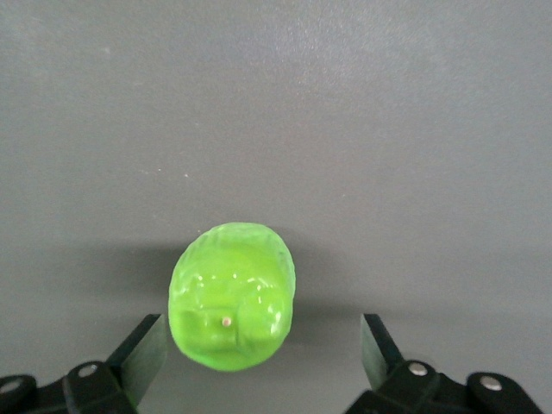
Q1. In this image, is the spot at pixel (x=113, y=178) over 0.4 metres away from the camera?
A1. No.

Q2. Can you tell if the point at pixel (x=231, y=296) is closer to the camera than the spot at pixel (x=148, y=43)?
A2. Yes.

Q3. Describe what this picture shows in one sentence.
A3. A shiny, bright green, lumpy rounded object sits on a plain grey surface, with two dark gripper fingers reaching in from the bottom corners.

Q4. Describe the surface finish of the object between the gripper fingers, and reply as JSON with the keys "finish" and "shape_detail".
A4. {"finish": "glossy with bright highlights", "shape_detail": "lumpy"}

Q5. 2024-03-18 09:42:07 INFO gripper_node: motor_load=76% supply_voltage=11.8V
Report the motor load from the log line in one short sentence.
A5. The motor load is 76%.

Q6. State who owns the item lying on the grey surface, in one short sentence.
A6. I can't tell who owns it from the photo.

Q7. Estimate the distance that separates the spot at pixel (x=362, y=29) and the point at pixel (x=231, y=296).
A7. Straight line: 0.166 metres.

